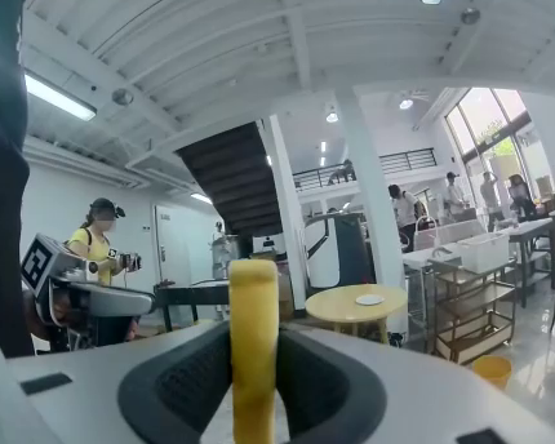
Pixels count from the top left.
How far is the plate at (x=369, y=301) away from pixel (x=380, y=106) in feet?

20.6

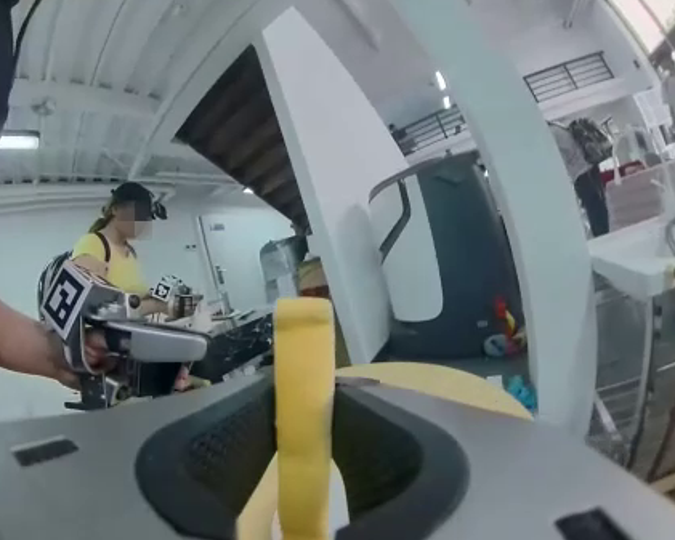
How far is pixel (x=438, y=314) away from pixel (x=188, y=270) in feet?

11.0

